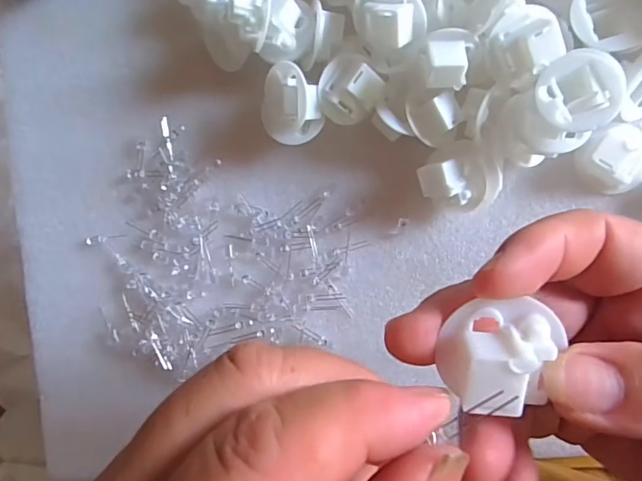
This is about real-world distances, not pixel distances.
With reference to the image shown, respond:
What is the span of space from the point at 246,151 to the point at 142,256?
0.084 meters

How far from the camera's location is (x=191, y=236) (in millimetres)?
273

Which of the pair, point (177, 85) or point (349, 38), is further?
point (177, 85)

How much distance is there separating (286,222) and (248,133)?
0.052 meters

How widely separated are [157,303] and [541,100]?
21.7cm

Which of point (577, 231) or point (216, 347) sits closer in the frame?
point (577, 231)

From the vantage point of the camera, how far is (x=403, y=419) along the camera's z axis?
0.315ft

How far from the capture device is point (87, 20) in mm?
292

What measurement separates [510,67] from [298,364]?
6.67 inches

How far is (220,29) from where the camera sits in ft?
0.853

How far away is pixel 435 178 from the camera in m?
0.226

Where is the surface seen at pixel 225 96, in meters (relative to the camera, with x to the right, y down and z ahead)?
(-0.052, -0.078, 0.270)

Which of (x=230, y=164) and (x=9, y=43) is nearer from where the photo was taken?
(x=230, y=164)

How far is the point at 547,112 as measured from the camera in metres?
0.201

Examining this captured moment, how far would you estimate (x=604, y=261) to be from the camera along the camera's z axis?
13.0 cm

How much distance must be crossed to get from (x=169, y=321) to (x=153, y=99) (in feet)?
0.411

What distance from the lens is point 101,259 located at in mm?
291

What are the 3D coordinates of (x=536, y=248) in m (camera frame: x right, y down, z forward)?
(0.053, 0.002, 0.119)

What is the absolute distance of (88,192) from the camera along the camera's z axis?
0.955 feet

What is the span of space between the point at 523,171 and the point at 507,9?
7.6cm

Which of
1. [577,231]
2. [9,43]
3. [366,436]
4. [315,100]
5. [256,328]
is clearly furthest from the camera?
[9,43]

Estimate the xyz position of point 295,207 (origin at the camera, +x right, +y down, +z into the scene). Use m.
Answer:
(-0.014, -0.018, 0.263)

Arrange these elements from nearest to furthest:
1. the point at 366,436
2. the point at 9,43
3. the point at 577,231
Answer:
the point at 366,436 → the point at 577,231 → the point at 9,43
